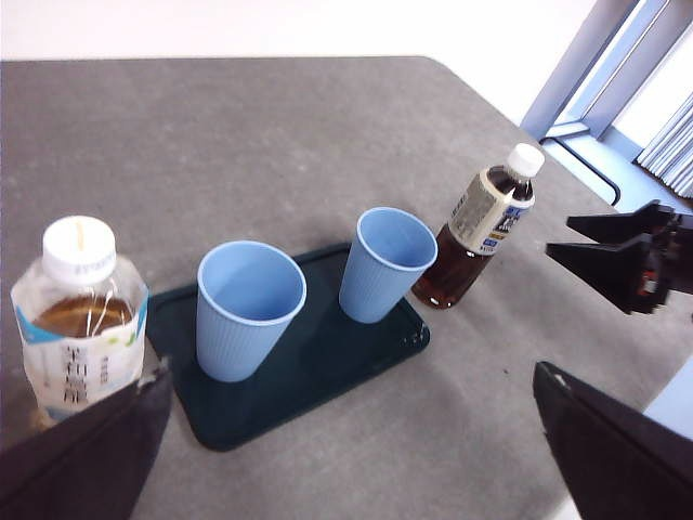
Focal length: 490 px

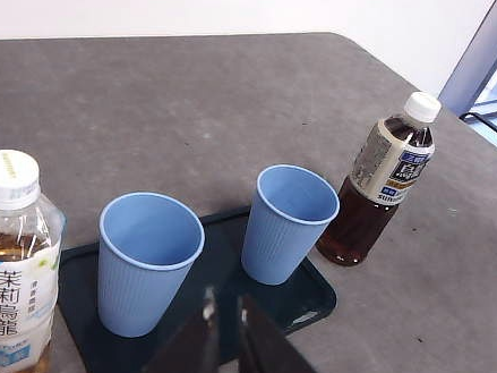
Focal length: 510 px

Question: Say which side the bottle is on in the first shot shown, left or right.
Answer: Right

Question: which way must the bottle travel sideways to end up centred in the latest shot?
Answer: Right

